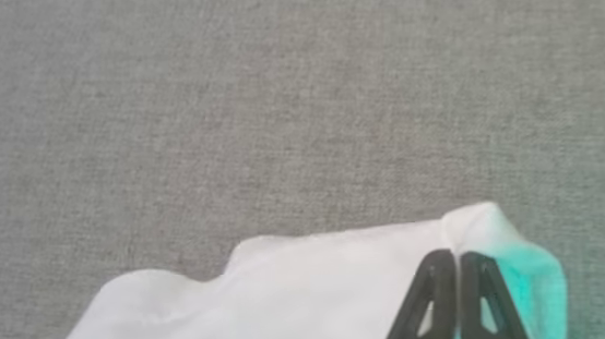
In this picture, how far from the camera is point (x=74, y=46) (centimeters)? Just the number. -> 20.0
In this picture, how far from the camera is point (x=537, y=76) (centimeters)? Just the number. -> 13.8
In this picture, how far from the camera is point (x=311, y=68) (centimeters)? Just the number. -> 16.4
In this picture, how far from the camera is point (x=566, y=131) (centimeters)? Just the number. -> 12.9
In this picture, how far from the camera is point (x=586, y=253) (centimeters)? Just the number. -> 11.6
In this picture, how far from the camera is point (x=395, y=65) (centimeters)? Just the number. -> 15.5
